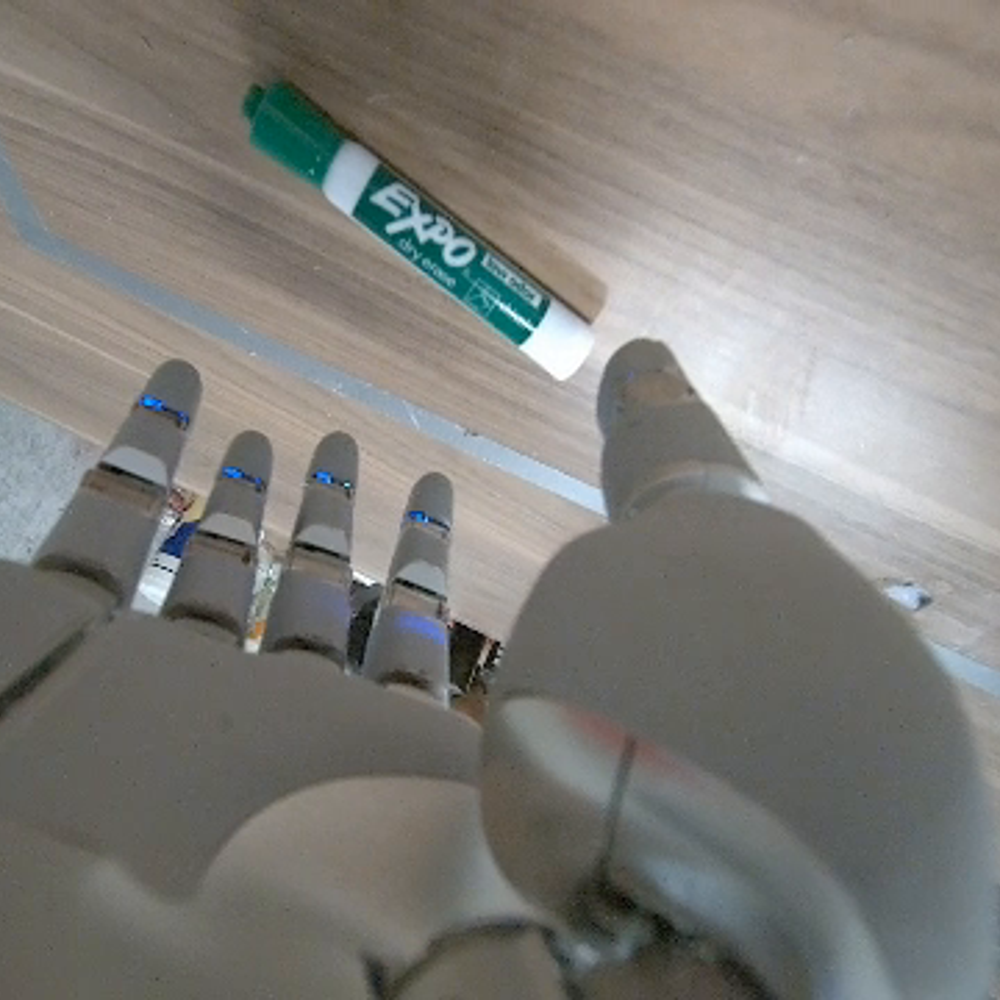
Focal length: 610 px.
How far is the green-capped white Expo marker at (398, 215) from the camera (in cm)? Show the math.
Physical span ~ 12.2 cm
Opposite edges: (247, 94), (581, 361)
Span in pixels = sqrt((581 - 247)**2 + (361 - 94)**2) = 428 px
Distance = focal length * physical span / span in pixels = 610 * 12.2 / 428 = 17.4 cm
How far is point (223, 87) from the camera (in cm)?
18.5
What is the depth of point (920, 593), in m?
0.245
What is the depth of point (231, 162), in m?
0.207
